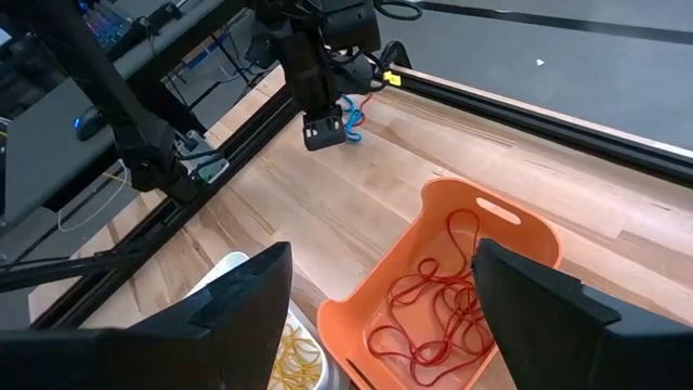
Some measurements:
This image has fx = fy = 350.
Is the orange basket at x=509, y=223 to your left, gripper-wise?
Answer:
Nope
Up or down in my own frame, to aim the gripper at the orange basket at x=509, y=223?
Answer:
Down.
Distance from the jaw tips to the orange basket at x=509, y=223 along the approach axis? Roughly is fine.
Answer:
Approx. 21 centimeters.
